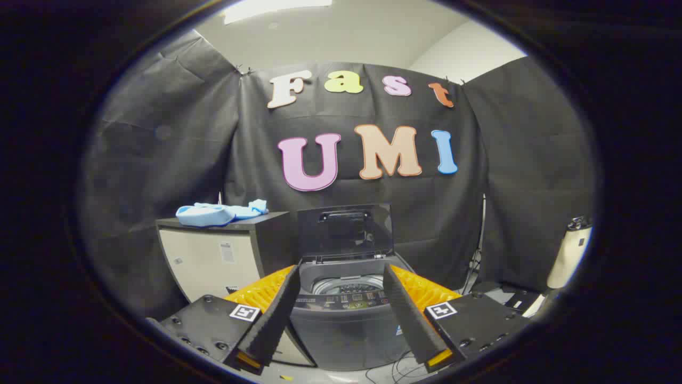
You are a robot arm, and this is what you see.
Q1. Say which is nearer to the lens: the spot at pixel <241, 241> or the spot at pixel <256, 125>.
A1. spot at pixel <241, 241>

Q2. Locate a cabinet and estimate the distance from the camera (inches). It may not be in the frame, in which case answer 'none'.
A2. <213, 259>, 11.4 inches

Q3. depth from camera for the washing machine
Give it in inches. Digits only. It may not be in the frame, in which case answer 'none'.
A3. 11.7

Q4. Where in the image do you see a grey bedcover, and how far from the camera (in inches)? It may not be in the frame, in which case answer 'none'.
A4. none

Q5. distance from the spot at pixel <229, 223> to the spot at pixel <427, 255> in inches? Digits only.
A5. 35.1

